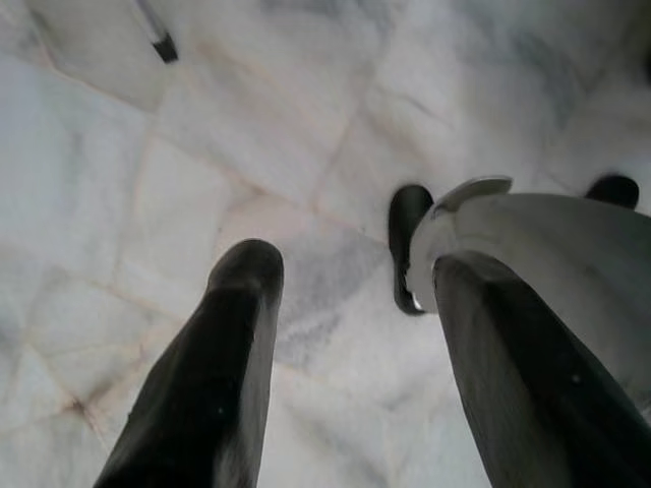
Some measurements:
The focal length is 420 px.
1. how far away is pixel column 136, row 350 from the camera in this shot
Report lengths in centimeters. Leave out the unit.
67.9
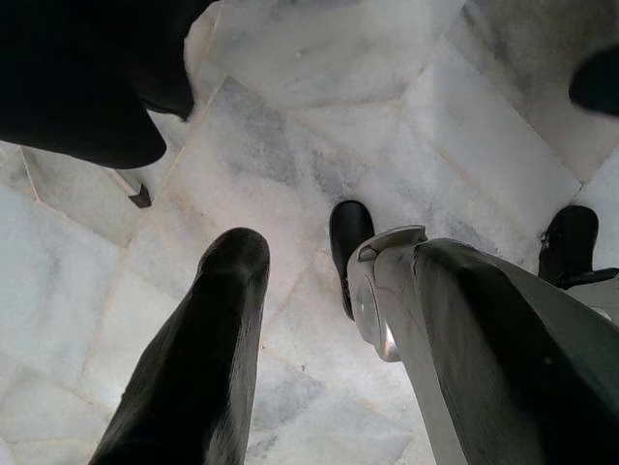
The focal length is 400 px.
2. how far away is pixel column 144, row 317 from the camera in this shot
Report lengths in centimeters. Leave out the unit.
67.4
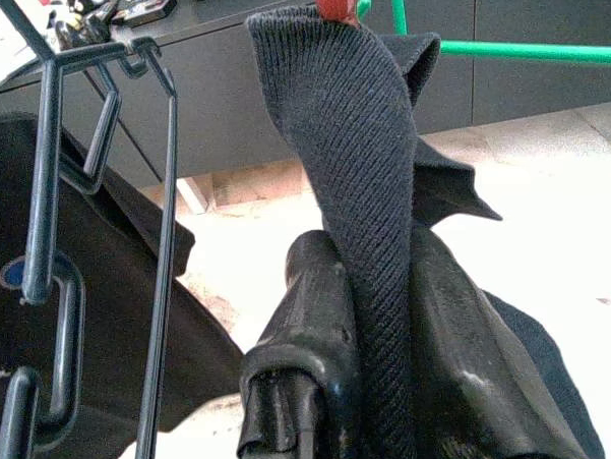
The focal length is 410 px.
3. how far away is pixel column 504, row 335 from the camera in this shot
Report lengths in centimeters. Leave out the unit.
6.1
